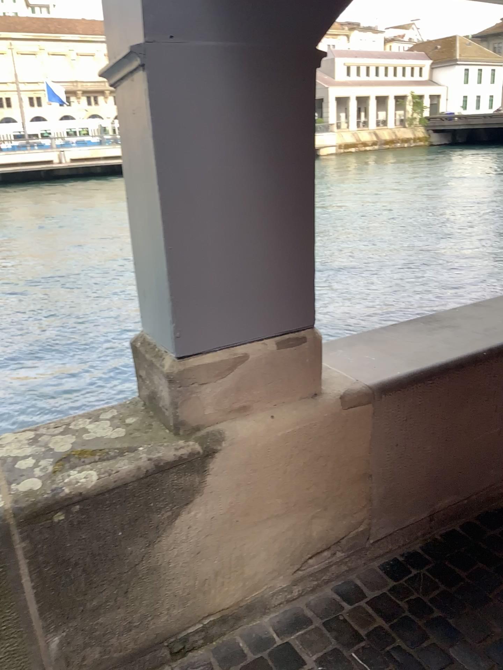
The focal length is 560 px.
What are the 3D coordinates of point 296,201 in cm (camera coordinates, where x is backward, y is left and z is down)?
(-155, -13, -35)

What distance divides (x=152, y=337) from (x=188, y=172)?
18.7 inches

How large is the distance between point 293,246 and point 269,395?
0.45 meters

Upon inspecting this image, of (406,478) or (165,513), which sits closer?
(165,513)

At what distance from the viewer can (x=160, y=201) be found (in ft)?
4.51

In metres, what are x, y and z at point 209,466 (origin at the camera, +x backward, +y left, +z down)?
(-1.57, 0.11, 0.39)

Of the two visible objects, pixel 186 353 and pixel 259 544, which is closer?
pixel 186 353

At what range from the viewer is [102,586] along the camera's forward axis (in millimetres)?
1483

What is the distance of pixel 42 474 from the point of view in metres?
1.41

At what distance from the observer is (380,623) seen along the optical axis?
5.71ft

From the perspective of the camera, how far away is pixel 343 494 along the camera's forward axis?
1851mm

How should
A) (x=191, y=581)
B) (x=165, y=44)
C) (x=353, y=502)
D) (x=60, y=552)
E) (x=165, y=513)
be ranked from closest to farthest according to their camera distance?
(x=165, y=44) < (x=60, y=552) < (x=165, y=513) < (x=191, y=581) < (x=353, y=502)

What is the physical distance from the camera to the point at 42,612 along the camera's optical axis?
1419 mm

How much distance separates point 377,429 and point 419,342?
44 cm

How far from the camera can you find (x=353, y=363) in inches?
76.4

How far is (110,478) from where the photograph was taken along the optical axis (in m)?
1.43

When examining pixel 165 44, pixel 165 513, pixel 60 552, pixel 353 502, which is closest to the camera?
pixel 165 44

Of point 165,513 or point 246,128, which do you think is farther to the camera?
point 165,513

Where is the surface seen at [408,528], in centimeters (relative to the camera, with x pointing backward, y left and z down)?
(-207, -59, 75)

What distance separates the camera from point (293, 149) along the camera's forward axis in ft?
4.94

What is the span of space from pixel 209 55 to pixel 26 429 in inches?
44.4

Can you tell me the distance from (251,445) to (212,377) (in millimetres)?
241

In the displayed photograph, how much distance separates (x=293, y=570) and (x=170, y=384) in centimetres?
79
